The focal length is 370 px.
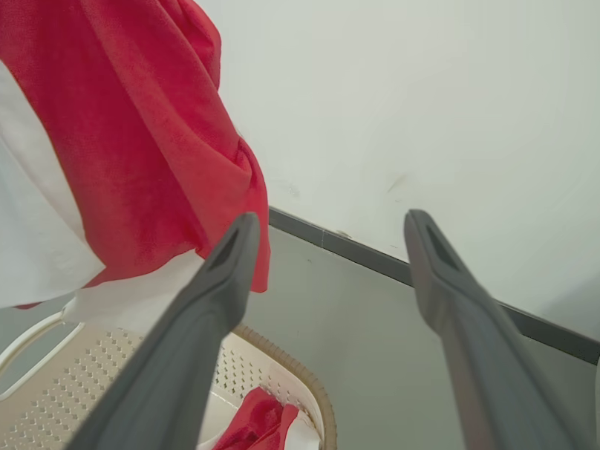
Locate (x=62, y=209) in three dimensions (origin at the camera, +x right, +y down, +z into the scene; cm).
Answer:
(-10.0, -0.7, 15.5)

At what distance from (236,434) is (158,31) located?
0.334m

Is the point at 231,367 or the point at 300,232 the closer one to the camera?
the point at 231,367

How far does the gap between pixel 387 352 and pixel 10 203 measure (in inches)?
19.37

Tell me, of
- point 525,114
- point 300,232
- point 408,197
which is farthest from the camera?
point 300,232

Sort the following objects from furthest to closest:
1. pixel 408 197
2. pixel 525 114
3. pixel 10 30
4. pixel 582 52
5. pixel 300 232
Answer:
pixel 300 232, pixel 408 197, pixel 525 114, pixel 582 52, pixel 10 30

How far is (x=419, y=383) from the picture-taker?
495 millimetres

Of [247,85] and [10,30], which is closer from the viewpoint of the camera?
[10,30]

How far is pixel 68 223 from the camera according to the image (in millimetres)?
158

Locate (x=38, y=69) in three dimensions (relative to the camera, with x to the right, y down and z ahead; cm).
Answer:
(-10.4, -6.2, 14.4)

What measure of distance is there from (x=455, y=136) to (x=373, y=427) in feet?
1.186

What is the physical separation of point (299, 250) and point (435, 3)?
44.9 cm

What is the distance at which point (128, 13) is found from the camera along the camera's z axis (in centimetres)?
14.4

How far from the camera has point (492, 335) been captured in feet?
0.212

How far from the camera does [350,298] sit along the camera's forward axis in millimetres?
599

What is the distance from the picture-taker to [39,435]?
356 millimetres

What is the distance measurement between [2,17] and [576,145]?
0.419 metres

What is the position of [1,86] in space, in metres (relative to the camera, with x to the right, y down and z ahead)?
(-0.113, -0.052, 0.136)

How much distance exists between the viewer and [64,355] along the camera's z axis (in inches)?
14.08

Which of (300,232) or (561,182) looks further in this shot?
(300,232)

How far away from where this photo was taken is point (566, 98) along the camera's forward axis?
30.9cm

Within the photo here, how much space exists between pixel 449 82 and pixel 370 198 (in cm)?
19.3

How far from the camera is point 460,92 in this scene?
1.168 ft
